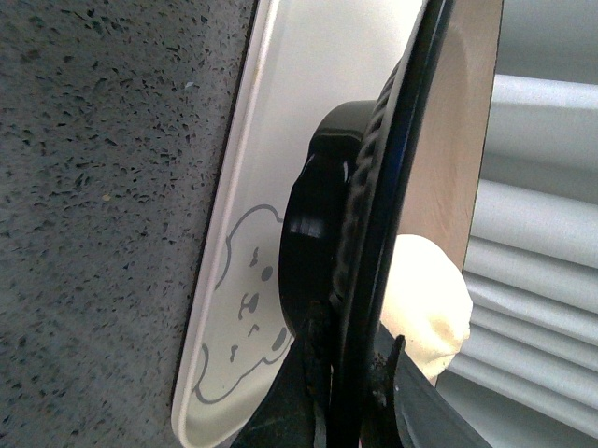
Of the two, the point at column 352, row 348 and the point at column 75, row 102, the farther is the point at column 75, row 102.
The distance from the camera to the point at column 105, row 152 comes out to 4.5 inches.
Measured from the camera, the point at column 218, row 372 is 7.7 inches away.
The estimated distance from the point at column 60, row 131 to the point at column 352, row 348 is 3.8 inches.
